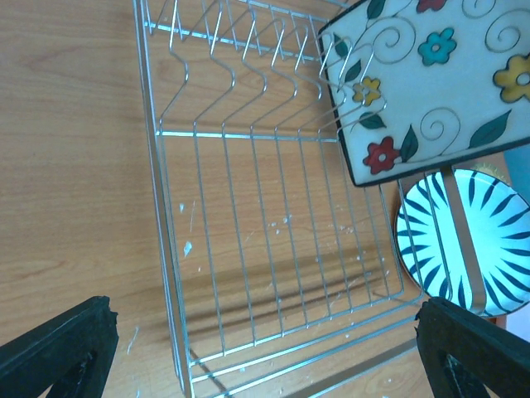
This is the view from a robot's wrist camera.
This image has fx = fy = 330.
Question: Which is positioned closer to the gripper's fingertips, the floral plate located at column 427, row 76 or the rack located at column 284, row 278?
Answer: the rack

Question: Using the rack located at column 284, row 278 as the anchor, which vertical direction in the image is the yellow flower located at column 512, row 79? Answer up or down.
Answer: up

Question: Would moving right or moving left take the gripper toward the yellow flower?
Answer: right

